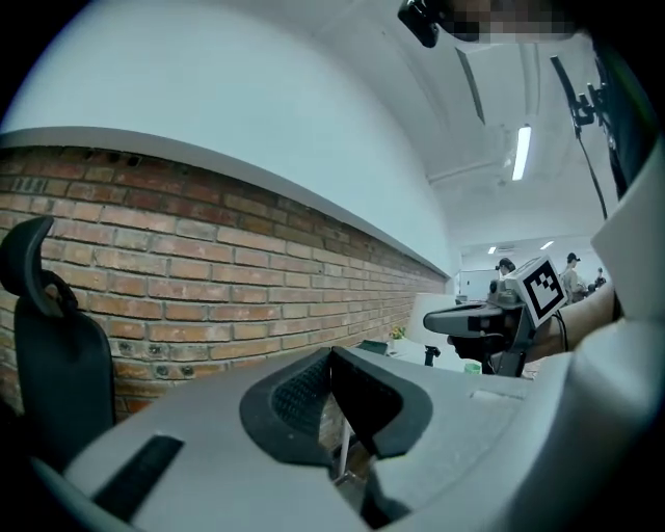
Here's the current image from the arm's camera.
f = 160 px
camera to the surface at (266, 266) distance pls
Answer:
around 20.5 in
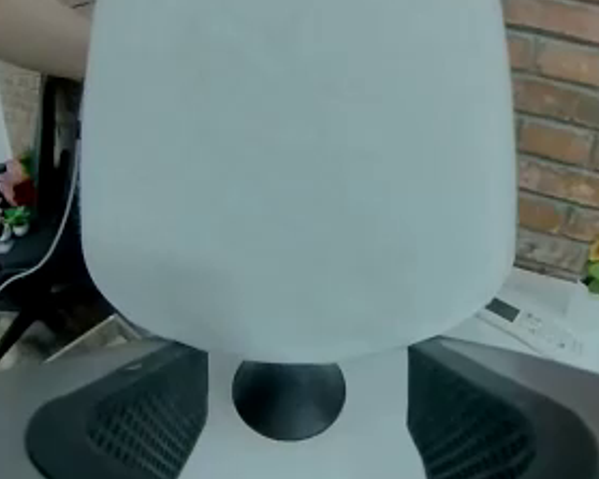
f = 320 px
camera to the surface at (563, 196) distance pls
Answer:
around 16.6 in
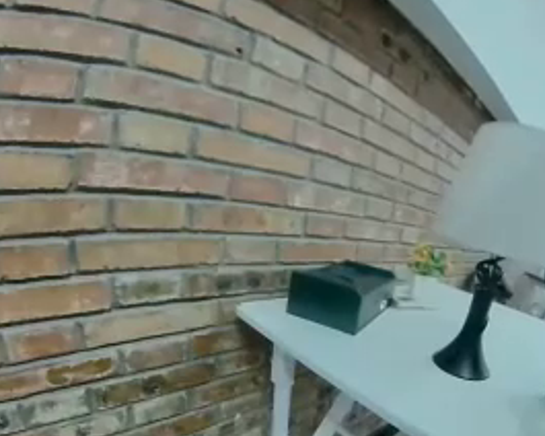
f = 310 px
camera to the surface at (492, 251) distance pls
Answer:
around 12.0 in
